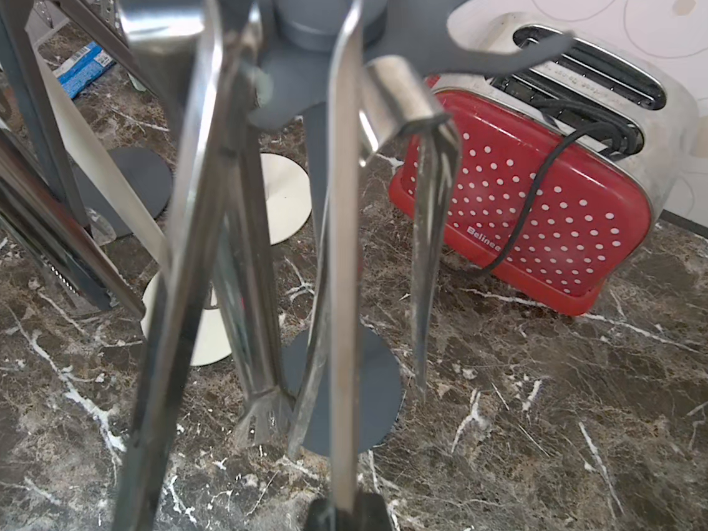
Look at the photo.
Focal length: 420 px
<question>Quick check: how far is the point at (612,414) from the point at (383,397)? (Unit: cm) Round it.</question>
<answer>I get 25 cm.</answer>
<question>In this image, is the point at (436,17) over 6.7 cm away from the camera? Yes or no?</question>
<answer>yes</answer>
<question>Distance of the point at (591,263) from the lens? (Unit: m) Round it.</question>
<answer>I'd say 0.42 m.</answer>
